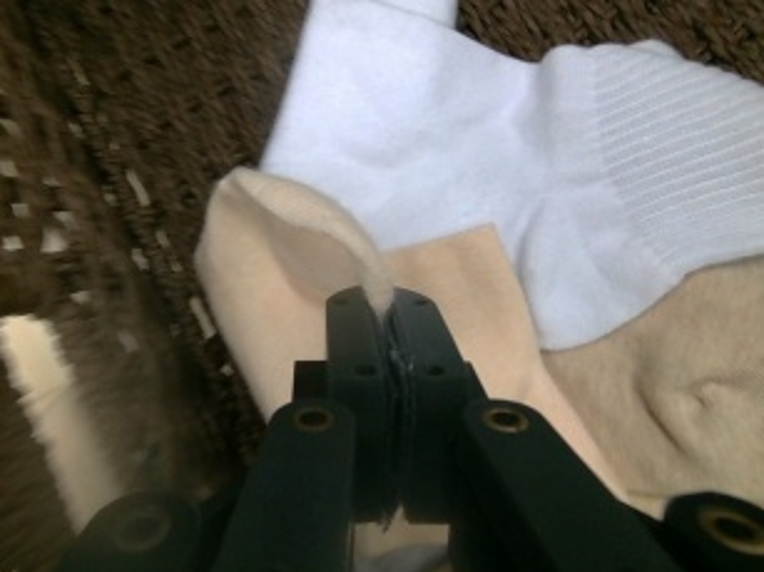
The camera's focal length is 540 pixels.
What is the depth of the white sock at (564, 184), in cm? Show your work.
Real size ~ 8.3 cm
Edge pixels: (540, 341), (585, 51)
Size in the image = sqrt((585 - 540)**2 + (341 - 51)**2) = 293 px
Depth = focal length * real size / size in the image = 540 * 8.3 / 293 = 15.3 cm
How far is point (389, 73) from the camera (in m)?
0.169
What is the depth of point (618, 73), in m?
0.149
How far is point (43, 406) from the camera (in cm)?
11.2
